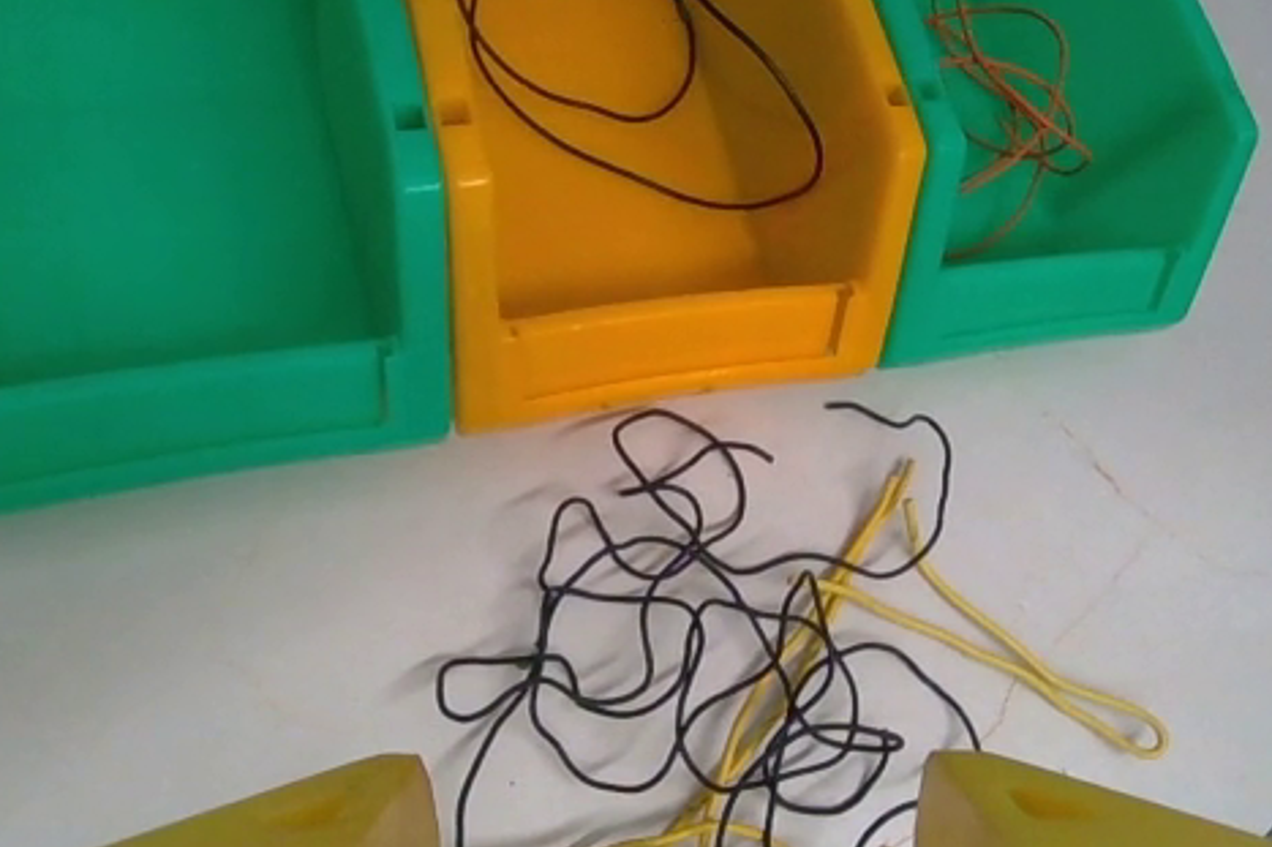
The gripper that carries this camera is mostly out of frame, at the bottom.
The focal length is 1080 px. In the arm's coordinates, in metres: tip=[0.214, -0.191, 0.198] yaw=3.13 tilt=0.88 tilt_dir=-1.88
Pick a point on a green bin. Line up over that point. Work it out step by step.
Green bin: pixel (115, 192)
Where the gripper would land: (419, 826)
Error right in the image ≈ -0.091 m
Error up in the image ≈ 0.155 m
Image right, in the arm's axes = (cos(yaw), sin(yaw)) = (cos(3.13), sin(3.13)) = (-1.000, 0.012)
Image up, in the arm's axes = (-sin(yaw), cos(yaw)) = (-0.012, -1.000)
Move = error right × image right + error up × image up = -0.091 × (-1.000, 0.012) + 0.155 × (-0.012, -1.000) = (0.089, -0.156) m
New position = tip + move = (0.214, -0.191) + (0.089, -0.156) = (0.303, -0.347) m
Distance to move = √(0.089² + (-0.156)²) = 0.180 m
Already lined up (within 0.02 m)? 0.180 ≥ 0.02, so no
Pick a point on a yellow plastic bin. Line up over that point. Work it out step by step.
Yellow plastic bin: pixel (606, 314)
Where the gripper would land: (419, 826)
Error right in the image ≈ 0.031 m
Error up in the image ≈ 0.116 m
Image right, in the arm's axes = (cos(yaw), sin(yaw)) = (cos(3.13), sin(3.13)) = (-1.000, 0.012)
Image up, in the arm's axes = (-sin(yaw), cos(yaw)) = (-0.012, -1.000)
Move = error right × image right + error up × image up = 0.031 × (-1.000, 0.012) + 0.116 × (-0.012, -1.000) = (-0.032, -0.116) m
New position = tip + move = (0.214, -0.191) + (-0.032, -0.116) = (0.182, -0.307) m
Distance to move = √((-0.032)² + (-0.116)²) = 0.120 m
Already lined up (within 0.02 m)? 0.120 ≥ 0.02, so no
